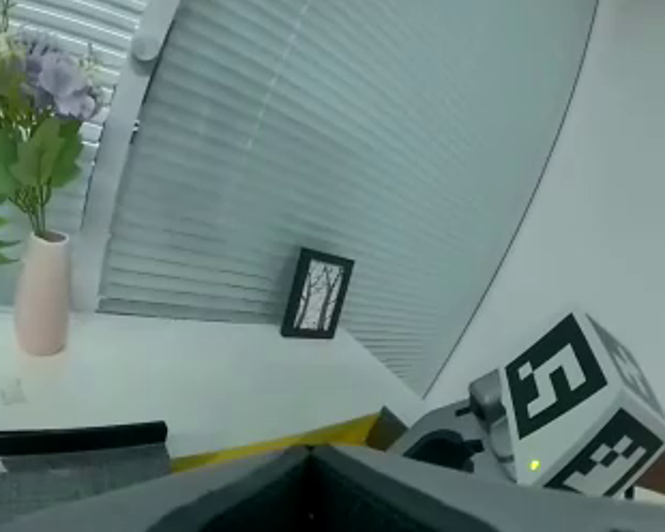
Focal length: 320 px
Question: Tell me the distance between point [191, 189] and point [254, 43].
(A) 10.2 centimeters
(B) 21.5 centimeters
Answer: B

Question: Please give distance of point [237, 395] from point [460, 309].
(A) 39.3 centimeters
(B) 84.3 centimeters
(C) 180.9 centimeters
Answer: B

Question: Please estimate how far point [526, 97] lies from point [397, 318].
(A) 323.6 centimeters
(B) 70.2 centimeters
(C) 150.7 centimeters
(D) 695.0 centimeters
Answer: B

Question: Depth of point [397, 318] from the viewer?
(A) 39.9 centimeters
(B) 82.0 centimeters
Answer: B

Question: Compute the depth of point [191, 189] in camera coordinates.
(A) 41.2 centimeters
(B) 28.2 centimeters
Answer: A

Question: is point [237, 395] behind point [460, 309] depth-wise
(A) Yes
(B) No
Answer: B

